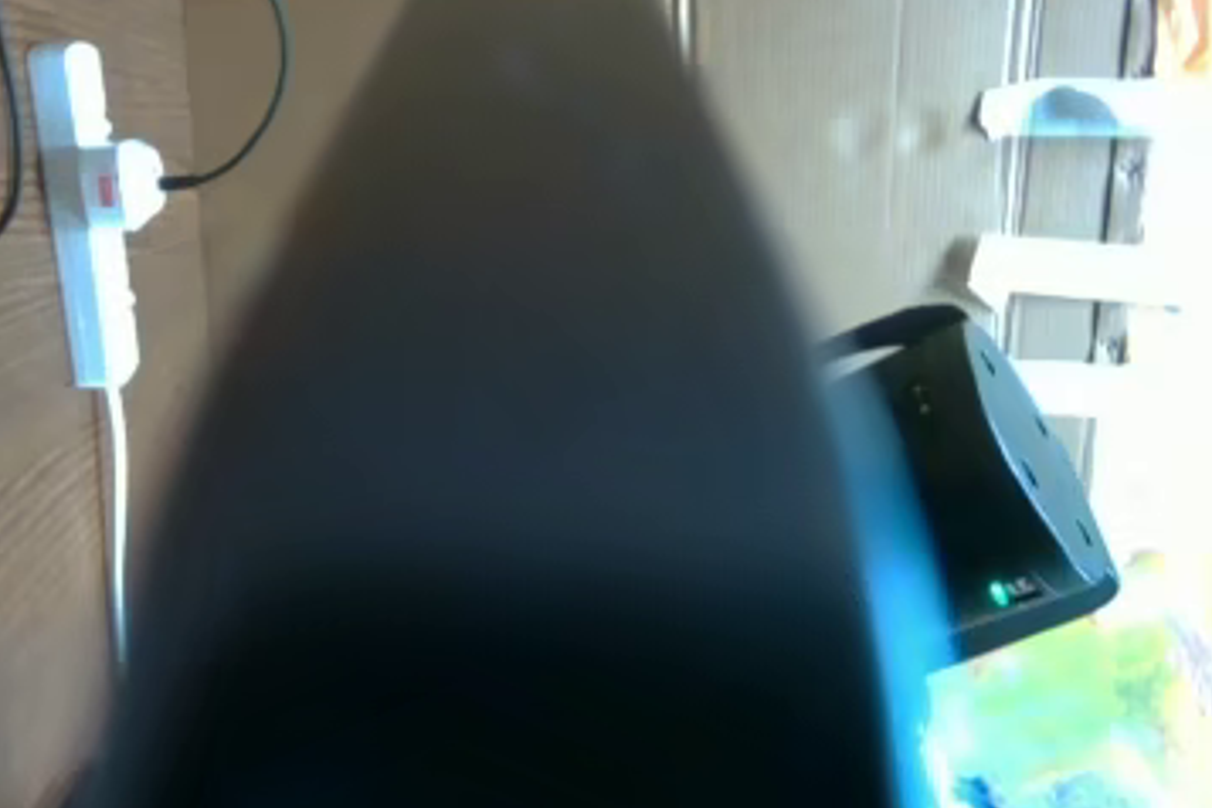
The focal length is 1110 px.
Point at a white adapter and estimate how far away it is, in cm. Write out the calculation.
Position in the image: (100, 171)
Endpoints: (83, 41), (131, 377)
Size in the image = sqrt((131 - 83)^2 + (377 - 41)^2) = 339 px
Physical size ≈ 20.9 cm
Depth = focal length * physical size / size in the image = 1110 * 20.9 / 339 = 68.4 cm
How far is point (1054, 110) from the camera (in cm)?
99.4
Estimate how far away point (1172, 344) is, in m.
1.047
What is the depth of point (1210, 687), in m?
1.136
